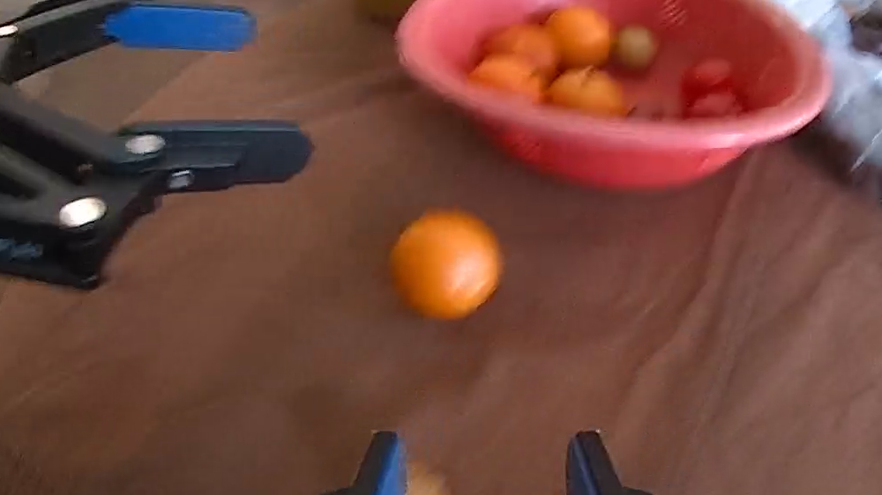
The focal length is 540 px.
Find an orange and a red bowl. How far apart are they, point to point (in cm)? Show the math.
Orange: at (445, 261), depth ≈ 17.3 cm
Red bowl: at (695, 11), depth ≈ 25.2 cm
Gap across the image ≈ 20.0 cm
Depth gap = 25.2 − 17.3 = 7.9 cm
Total distance = √(gap across the image² + depth gap²) = √(20.0² + 7.9²) = 21.5 cm
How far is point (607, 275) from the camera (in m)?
0.198
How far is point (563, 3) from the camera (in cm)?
27.3
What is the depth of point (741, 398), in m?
0.164
